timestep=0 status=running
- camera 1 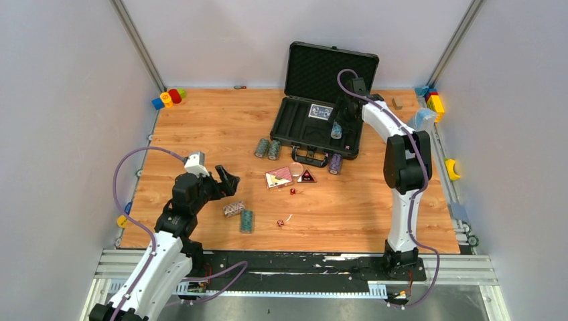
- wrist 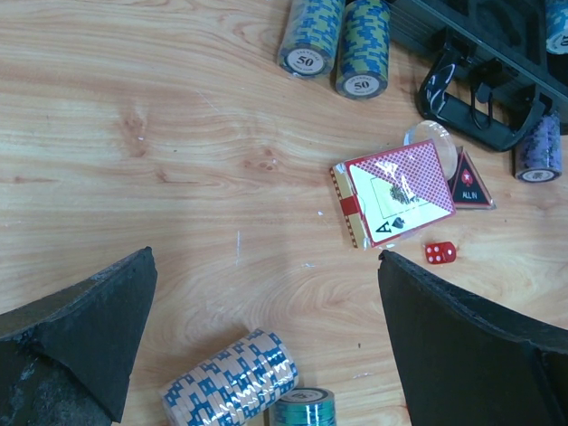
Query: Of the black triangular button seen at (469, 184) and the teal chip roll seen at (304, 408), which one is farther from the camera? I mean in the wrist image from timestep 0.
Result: black triangular button
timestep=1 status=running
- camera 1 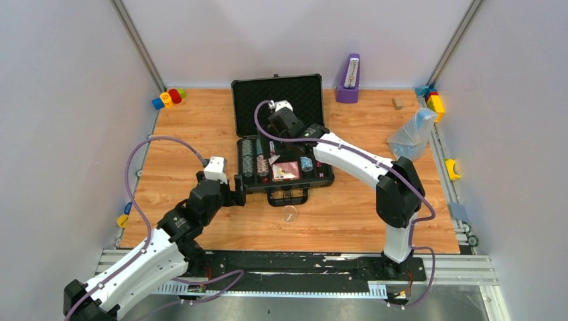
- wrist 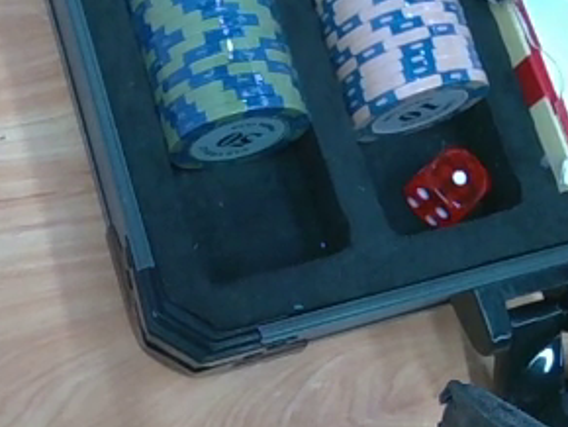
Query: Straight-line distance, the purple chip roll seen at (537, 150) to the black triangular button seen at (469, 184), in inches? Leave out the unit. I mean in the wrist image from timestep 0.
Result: 3.6
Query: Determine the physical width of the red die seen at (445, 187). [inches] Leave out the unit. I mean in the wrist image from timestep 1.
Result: 0.9
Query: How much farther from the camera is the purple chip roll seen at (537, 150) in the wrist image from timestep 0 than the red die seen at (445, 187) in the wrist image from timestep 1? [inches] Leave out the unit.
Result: 5.9
